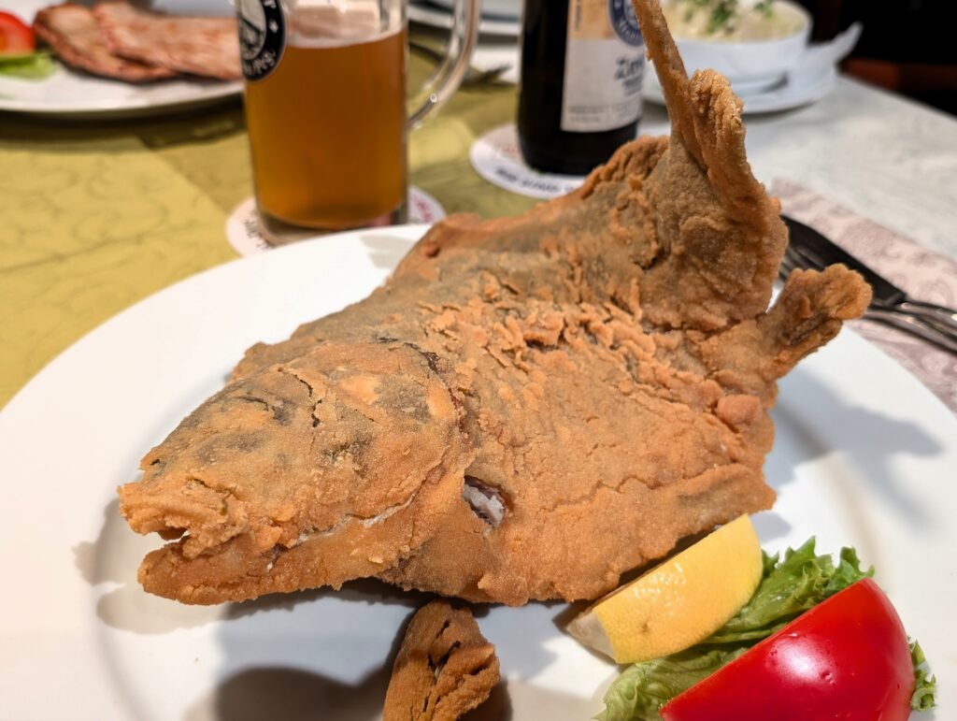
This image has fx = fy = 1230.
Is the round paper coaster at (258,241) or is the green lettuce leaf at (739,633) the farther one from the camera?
The round paper coaster.
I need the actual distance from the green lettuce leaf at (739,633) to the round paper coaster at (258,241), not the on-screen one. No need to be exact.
287 millimetres.
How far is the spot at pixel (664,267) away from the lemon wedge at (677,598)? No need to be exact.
106 millimetres.
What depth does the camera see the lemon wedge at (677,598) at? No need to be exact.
350 millimetres.
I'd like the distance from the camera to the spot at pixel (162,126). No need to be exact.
640 millimetres.
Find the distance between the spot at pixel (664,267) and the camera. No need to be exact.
393 millimetres.
